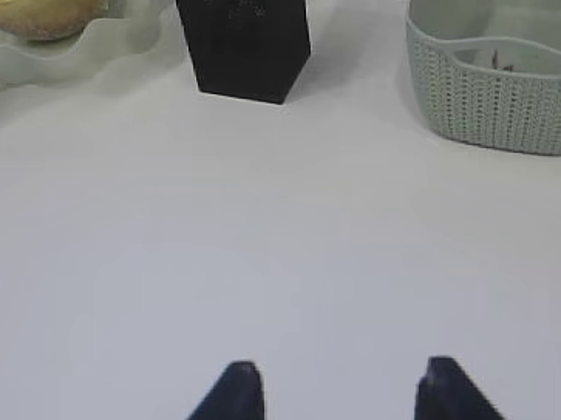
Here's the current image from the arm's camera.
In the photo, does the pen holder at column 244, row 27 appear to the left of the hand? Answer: Yes
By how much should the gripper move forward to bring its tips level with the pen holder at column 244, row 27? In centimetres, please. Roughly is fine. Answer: That'd be 44 centimetres.
